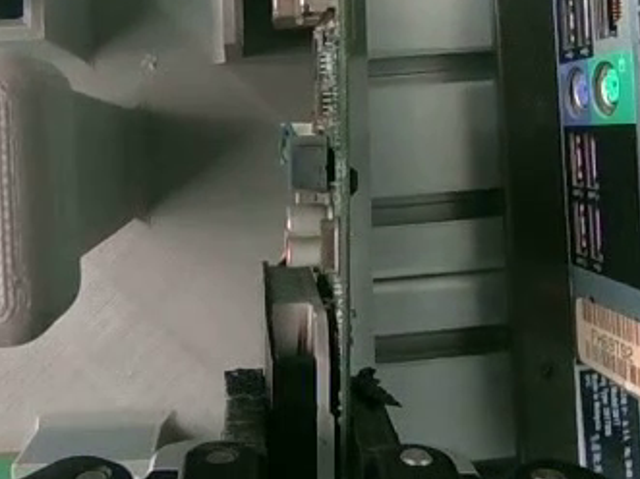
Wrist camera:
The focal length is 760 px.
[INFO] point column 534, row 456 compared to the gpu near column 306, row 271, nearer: The gpu near column 306, row 271
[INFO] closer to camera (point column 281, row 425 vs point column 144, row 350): Point column 281, row 425
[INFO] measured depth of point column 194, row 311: 215 mm
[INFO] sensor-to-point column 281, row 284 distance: 147 mm
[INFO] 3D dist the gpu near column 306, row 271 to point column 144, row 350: 83 mm
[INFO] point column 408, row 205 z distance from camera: 220 mm
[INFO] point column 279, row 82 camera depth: 208 mm
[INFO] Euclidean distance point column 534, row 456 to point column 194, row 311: 101 mm
